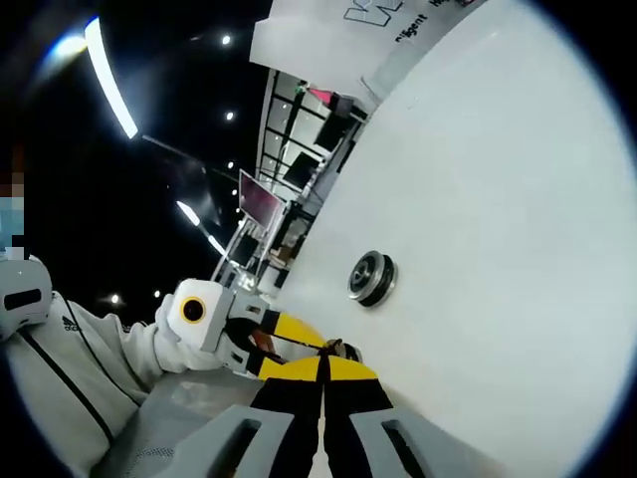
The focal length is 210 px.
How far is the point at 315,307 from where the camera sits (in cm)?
28.1

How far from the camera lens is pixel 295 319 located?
6.41 inches

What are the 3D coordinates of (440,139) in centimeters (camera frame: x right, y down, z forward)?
(12.6, -12.0, 17.3)

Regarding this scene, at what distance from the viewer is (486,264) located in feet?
0.26

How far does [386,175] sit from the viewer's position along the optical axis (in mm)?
281

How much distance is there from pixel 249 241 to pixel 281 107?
7.926 ft

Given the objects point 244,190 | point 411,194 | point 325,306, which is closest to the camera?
point 411,194

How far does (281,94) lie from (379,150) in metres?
3.33

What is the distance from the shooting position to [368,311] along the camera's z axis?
16.1 cm

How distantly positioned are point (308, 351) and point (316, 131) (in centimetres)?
371.0

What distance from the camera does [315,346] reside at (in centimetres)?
14.4

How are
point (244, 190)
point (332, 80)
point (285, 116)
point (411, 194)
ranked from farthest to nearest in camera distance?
point (285, 116), point (332, 80), point (244, 190), point (411, 194)

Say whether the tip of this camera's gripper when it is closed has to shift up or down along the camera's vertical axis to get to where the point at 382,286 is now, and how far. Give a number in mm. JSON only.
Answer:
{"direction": "up", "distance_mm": 39}

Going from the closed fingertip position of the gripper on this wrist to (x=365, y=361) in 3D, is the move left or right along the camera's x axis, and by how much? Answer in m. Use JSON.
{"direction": "right", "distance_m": 0.027}

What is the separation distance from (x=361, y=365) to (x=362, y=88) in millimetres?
2315

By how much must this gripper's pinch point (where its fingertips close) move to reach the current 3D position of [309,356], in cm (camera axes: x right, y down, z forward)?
(-1.7, 5.2, 8.8)

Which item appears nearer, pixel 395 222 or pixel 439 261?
pixel 439 261

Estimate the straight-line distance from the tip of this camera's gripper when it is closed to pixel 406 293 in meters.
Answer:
0.06

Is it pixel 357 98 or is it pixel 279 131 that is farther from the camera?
pixel 279 131

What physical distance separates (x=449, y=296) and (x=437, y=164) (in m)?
0.13

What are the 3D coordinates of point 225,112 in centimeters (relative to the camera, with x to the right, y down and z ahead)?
(-143.7, -212.3, 240.2)

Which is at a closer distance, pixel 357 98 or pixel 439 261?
pixel 439 261

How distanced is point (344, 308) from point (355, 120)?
8.452 ft

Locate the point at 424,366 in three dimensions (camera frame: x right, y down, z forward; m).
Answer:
(0.052, 0.057, 0.085)

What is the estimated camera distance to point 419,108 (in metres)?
0.28

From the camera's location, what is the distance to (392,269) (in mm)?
146

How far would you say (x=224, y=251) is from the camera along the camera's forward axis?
4818 mm
